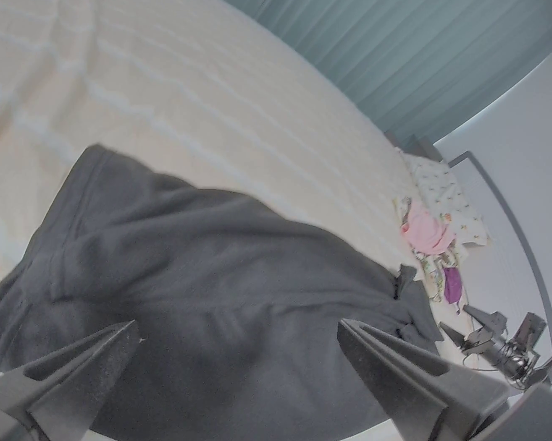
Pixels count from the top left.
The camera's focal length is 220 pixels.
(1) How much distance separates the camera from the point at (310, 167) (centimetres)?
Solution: Roughly 34.1 centimetres from the viewpoint.
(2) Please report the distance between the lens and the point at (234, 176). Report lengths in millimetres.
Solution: The point at (234, 176) sits about 215 millimetres away.
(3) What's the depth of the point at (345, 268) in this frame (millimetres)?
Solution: About 250 millimetres from the camera.
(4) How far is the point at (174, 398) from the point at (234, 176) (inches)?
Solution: The distance is about 7.5 inches.
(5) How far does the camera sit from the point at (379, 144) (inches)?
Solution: About 37.7 inches from the camera.
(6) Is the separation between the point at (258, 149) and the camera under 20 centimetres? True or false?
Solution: False.
